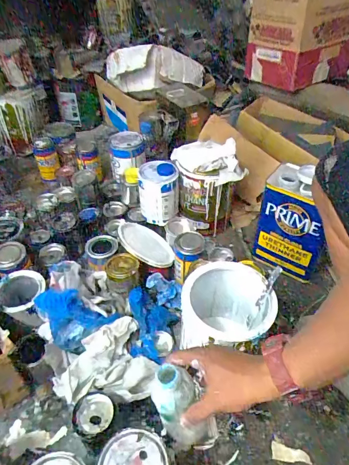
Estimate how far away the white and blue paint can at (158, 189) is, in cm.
91.5
